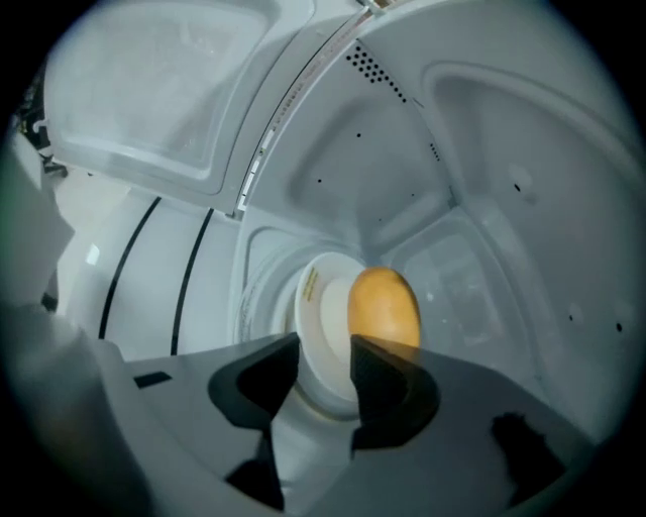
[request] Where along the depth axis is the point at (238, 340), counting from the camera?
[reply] around 11.0 cm
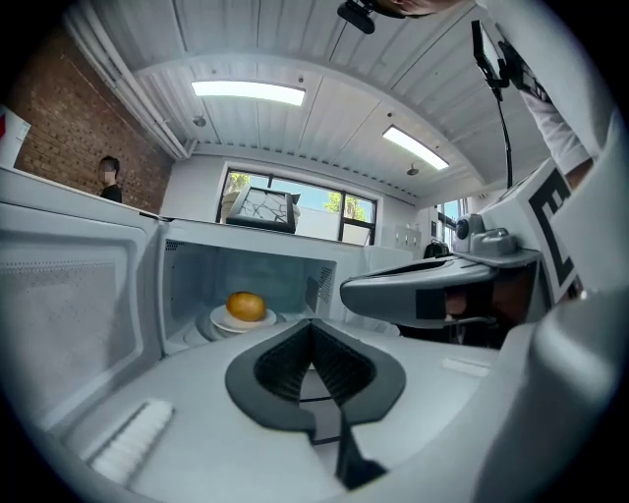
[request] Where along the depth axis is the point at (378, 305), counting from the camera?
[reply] around 8.8 cm
